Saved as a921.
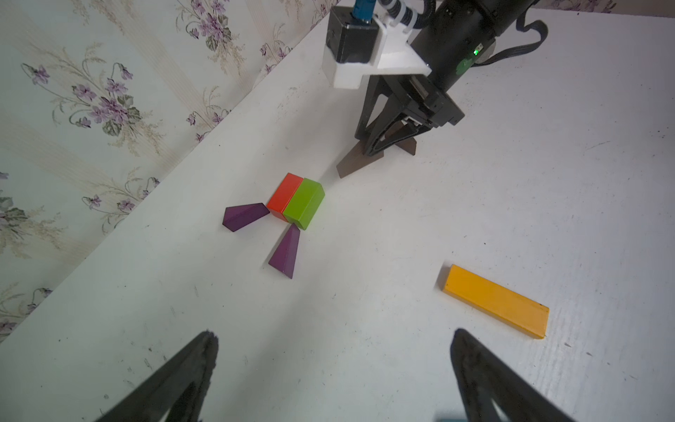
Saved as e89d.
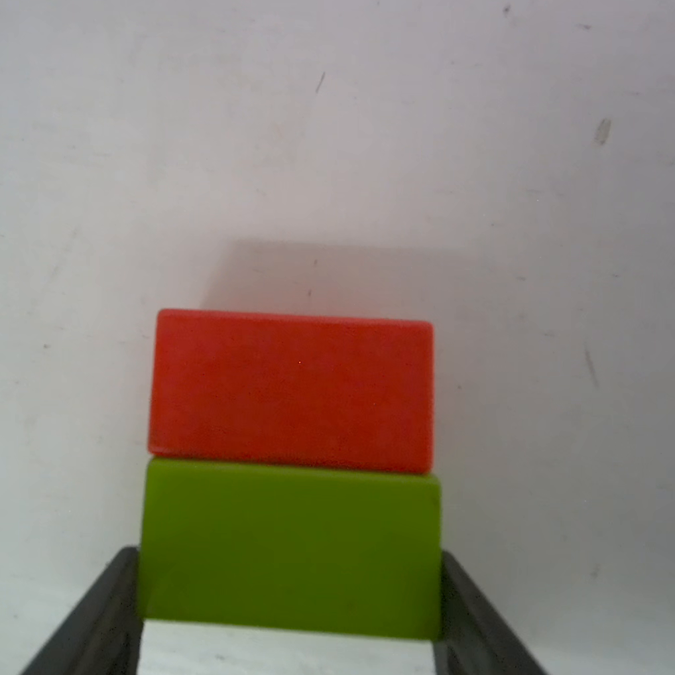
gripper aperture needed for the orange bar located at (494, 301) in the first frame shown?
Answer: about 3.1 centimeters
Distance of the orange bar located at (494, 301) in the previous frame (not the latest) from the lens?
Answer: about 24.1 centimeters
